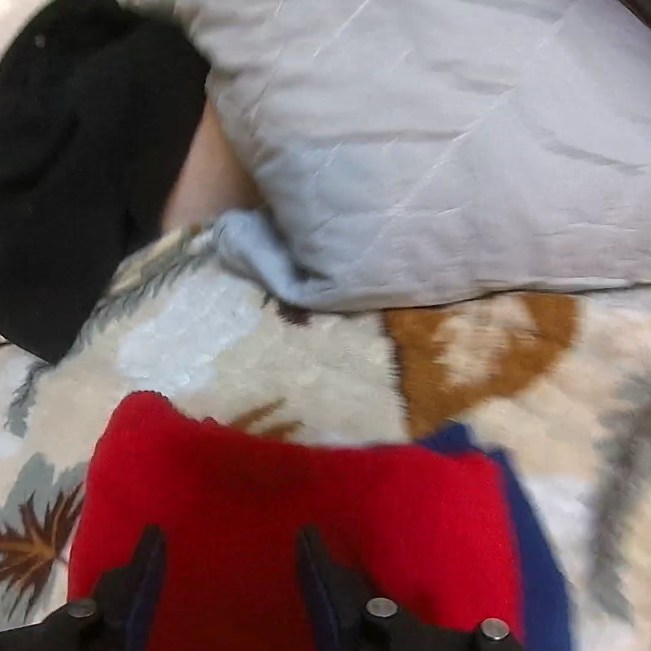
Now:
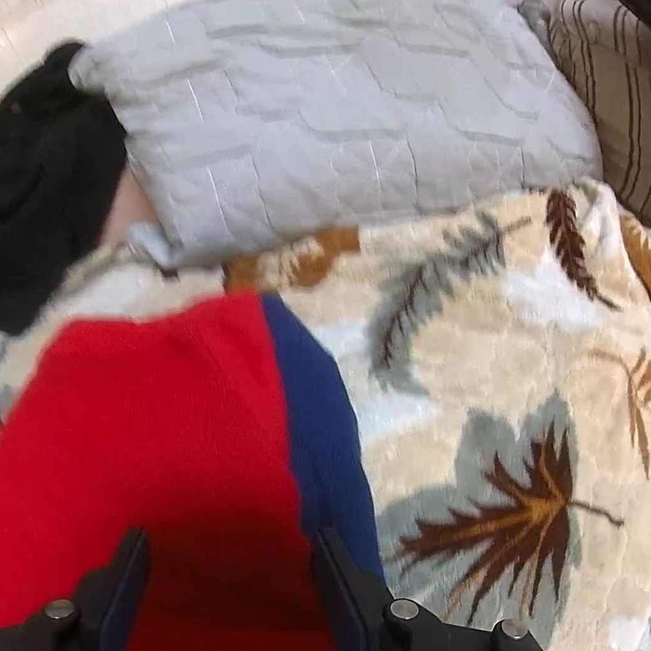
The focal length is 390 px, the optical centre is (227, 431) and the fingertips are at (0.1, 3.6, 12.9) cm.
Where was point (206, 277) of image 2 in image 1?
[358, 334]
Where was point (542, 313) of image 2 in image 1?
out of view
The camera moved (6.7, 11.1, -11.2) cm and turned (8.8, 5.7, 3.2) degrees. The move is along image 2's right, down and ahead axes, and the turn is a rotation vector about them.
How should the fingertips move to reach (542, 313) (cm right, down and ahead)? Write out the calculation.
Same point in image 1: out of view, so can't triangulate
Depth ~ 19.4 cm
Right of the camera ~ 21.8 cm
Down from the camera ~ -8.2 cm
Offset = (right, down, depth) - fingertips = (21.8, -8.2, 19.4) - (0.1, 3.6, 12.9) = (21.7, -11.8, 6.5) cm
Is that point where the fingertips would close? no
